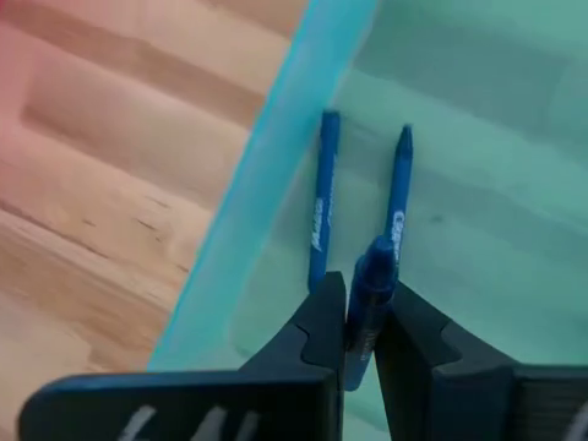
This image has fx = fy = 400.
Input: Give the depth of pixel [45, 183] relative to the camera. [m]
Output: 0.216
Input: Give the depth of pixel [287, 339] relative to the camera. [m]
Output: 0.068
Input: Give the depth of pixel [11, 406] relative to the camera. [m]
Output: 0.240
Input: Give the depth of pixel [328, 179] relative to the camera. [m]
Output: 0.180
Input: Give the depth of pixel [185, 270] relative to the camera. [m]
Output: 0.207
